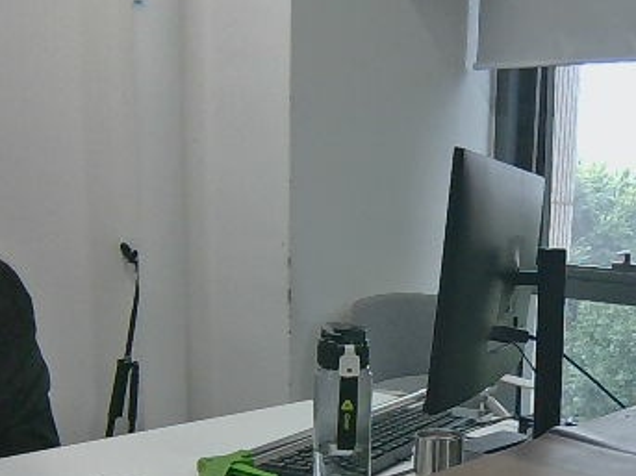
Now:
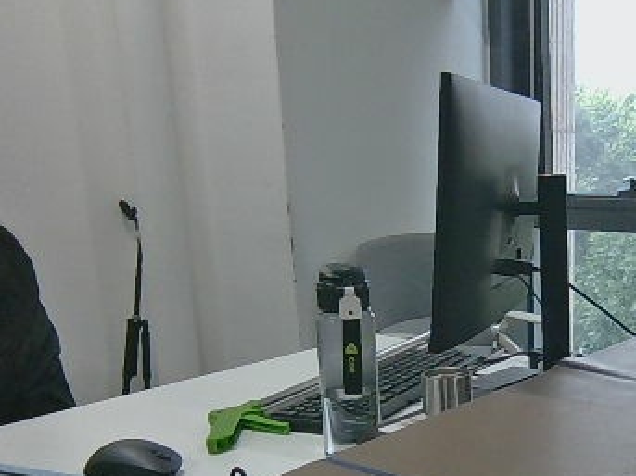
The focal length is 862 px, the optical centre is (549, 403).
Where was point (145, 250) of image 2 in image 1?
[142, 293]
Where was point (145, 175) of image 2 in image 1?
[150, 220]
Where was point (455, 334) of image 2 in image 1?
[450, 397]
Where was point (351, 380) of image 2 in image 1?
[344, 436]
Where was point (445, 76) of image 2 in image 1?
[458, 151]
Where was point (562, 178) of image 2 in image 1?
[563, 252]
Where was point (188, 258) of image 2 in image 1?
[184, 303]
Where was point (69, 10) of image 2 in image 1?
[89, 57]
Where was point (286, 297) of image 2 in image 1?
[279, 347]
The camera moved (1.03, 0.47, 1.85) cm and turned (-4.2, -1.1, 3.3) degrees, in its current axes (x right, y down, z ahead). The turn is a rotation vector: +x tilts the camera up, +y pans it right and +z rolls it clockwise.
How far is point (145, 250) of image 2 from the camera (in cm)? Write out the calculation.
Match in image 1: (142, 293)
Lens distortion: small
Without the rotation = (142, 293) rotated by (4.2, 1.1, -3.3) degrees = (150, 253)
Disparity in x = 150 - 145 = 5 px, too small to triangulate
Depth by eye: about 240.8 cm
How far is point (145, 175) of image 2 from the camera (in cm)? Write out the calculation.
Match in image 1: (150, 220)
Lens distortion: small
Without the rotation = (150, 220) rotated by (4.2, 1.1, -3.3) degrees = (151, 178)
Disparity in x = 151 - 145 = 6 px, too small to triangulate
Depth by eye: about 235.3 cm
